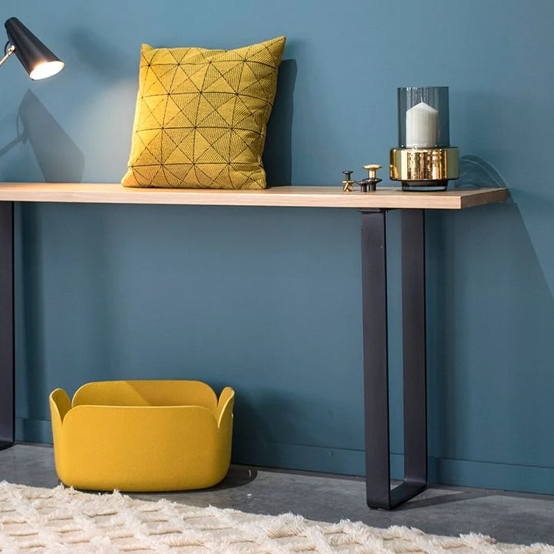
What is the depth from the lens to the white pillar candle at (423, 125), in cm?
257.8
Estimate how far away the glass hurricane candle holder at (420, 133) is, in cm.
258.0
